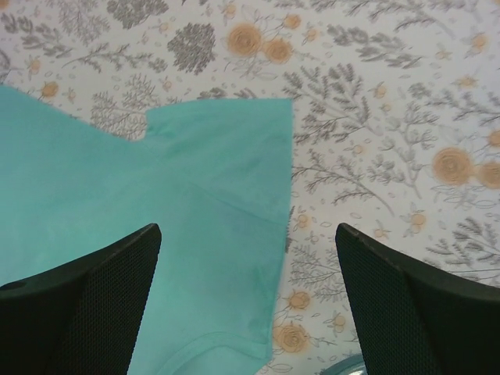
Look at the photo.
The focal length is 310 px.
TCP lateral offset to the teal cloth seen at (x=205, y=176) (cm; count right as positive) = -4.8
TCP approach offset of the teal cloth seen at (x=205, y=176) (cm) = 14.6
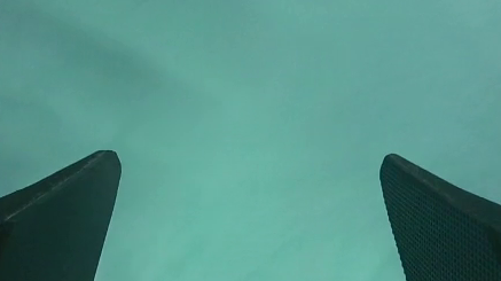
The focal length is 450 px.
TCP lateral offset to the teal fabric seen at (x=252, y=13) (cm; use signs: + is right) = +0.2
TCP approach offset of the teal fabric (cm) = 11.6
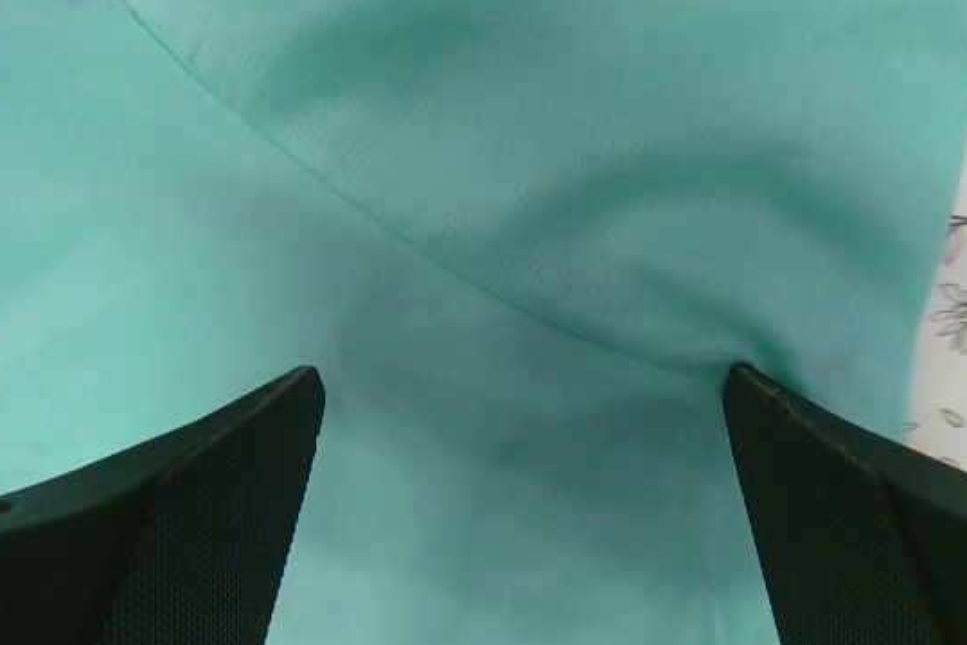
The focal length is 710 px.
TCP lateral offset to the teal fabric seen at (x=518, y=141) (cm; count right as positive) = -0.1
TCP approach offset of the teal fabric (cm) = 3.6
